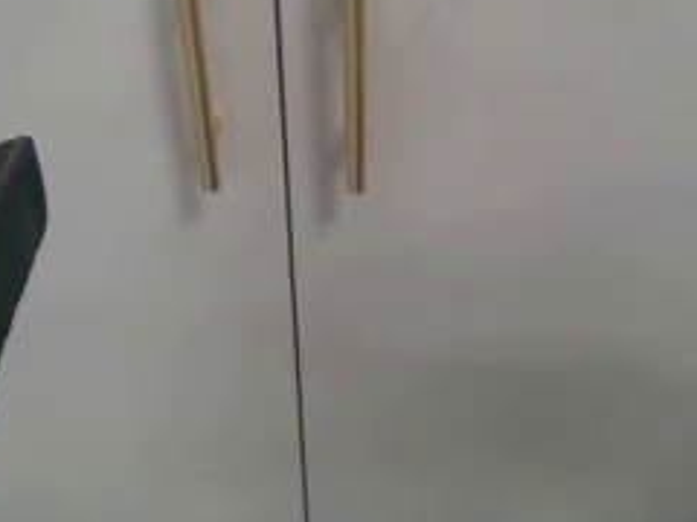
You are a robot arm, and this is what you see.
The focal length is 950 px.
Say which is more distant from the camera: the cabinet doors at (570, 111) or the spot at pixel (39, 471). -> the spot at pixel (39, 471)
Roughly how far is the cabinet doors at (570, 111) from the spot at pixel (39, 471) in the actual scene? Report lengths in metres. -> 0.506 metres
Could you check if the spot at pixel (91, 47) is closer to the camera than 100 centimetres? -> yes
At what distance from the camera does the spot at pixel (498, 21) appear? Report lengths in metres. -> 0.476 metres
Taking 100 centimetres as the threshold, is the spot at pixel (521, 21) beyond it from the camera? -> no
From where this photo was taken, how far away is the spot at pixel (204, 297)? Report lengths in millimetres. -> 616 millimetres
